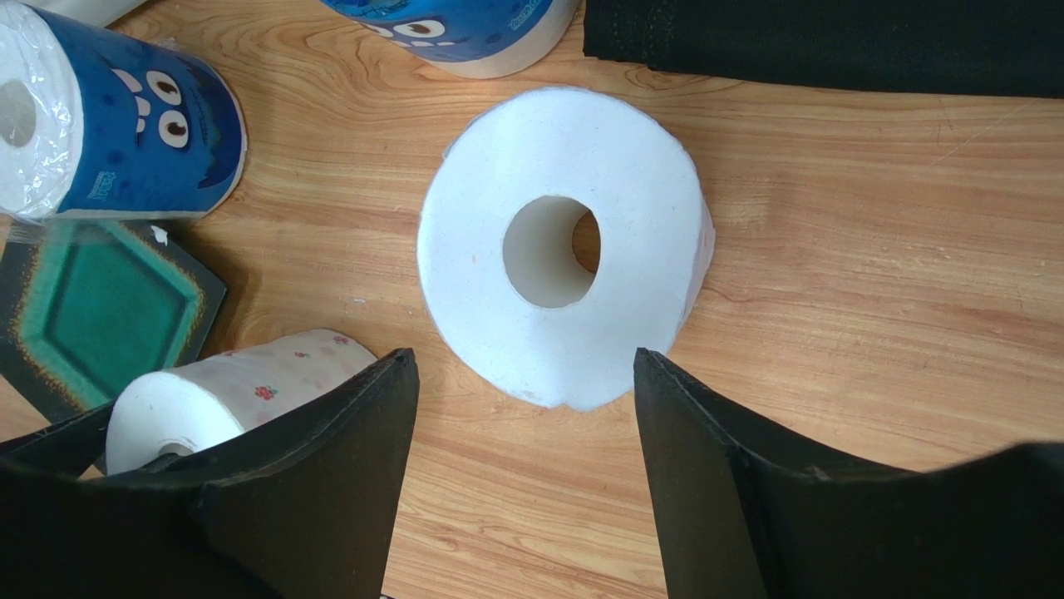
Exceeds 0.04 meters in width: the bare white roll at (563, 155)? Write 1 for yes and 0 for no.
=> 1
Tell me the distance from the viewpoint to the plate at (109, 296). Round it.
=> Roughly 0.42 meters.
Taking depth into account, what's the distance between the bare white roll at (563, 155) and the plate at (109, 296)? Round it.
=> They're about 0.41 meters apart.
